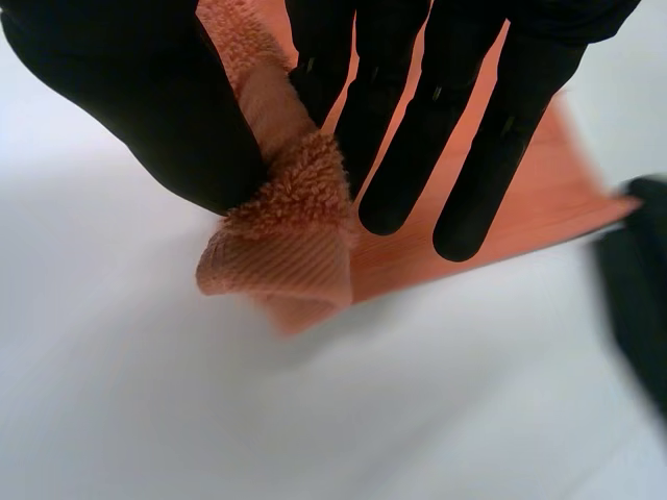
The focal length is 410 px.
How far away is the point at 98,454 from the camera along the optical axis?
191 mm

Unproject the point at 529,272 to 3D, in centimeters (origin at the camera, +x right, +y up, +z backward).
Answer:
(12.6, -1.6, -25.8)

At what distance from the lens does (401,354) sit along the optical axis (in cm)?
22.7

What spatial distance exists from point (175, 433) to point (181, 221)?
4.17 inches

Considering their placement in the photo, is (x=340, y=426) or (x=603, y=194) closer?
(x=340, y=426)

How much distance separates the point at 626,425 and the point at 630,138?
23.1 centimetres

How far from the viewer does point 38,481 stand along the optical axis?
0.185 m

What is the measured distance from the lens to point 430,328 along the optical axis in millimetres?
233

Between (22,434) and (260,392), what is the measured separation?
0.108 m

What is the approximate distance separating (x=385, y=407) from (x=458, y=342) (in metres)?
0.056

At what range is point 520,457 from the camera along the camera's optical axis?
234mm

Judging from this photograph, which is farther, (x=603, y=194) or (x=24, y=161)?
(x=603, y=194)

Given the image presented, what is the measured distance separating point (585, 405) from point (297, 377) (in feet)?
0.584

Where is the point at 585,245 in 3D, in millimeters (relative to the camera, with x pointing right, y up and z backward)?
(169, 1, -269)

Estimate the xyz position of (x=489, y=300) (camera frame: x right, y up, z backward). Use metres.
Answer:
(0.096, -0.032, -0.246)

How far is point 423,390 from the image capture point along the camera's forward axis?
22.7 centimetres

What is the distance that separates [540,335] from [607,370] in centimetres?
5.2

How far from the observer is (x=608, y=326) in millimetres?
261

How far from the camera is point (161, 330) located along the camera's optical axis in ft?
0.673

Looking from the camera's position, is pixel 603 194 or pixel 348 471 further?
pixel 603 194

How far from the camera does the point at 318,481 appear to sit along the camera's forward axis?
0.210 m
